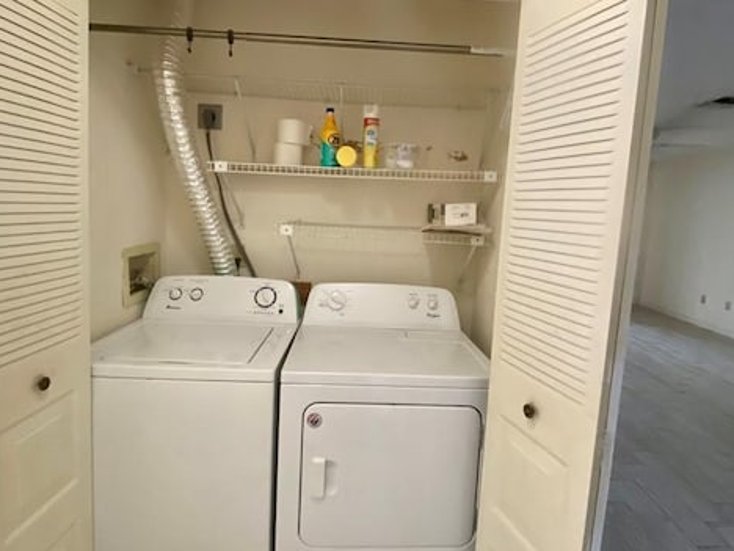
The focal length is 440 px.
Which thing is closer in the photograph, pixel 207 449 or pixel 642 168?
pixel 642 168

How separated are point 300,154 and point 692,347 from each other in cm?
530

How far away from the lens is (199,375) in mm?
1434

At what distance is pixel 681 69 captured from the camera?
3.07 m

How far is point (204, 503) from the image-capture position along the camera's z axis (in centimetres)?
151

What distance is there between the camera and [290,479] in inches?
58.7

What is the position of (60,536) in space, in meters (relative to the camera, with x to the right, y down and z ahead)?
(-0.94, 0.79, 1.39)

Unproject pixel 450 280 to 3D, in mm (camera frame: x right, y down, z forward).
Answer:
(448, 17, 2322)

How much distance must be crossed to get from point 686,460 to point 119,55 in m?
3.71

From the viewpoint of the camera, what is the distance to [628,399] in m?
3.55

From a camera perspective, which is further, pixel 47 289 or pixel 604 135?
pixel 47 289

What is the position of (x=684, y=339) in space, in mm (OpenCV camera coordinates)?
(3944, 779, 5421)

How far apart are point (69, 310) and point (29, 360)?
18cm

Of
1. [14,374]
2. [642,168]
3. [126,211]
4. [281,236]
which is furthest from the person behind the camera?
[281,236]

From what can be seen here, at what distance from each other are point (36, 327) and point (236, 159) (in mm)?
1267

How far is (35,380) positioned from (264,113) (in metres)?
1.51

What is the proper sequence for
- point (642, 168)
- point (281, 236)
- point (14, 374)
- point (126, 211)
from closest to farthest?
point (642, 168) → point (14, 374) → point (126, 211) → point (281, 236)

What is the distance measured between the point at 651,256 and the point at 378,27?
22.8 feet

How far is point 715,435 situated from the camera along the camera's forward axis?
302 centimetres

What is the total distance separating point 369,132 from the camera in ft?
6.18

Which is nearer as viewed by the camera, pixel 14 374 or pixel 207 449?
pixel 14 374

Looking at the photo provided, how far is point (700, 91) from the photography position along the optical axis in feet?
11.5

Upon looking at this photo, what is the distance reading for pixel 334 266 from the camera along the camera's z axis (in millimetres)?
2311
